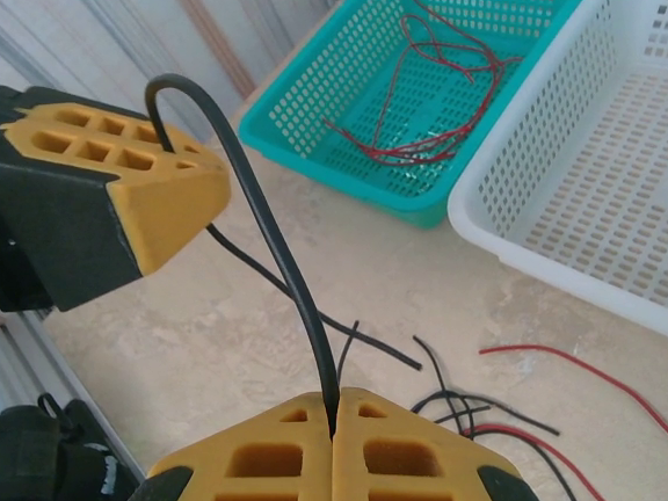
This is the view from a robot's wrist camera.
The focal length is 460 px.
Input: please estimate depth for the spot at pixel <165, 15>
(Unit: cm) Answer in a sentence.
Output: The spot at pixel <165, 15> lies at roughly 63.3 centimetres from the camera.
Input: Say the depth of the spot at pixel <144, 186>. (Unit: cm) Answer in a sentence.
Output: The spot at pixel <144, 186> lies at roughly 13.2 centimetres from the camera.
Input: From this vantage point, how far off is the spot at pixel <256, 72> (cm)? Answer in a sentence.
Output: The spot at pixel <256, 72> lies at roughly 78.4 centimetres from the camera.
